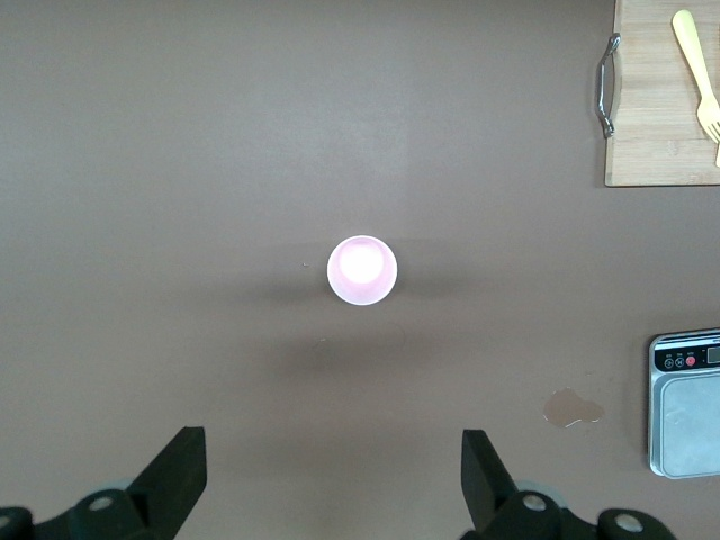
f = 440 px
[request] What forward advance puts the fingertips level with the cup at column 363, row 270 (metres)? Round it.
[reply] I'd say 0.39 metres.
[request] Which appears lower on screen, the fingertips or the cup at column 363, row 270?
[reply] In the photo, the fingertips appear lower than the cup at column 363, row 270.
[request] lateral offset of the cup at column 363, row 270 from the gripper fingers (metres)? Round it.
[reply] Should be 0.01 metres right.
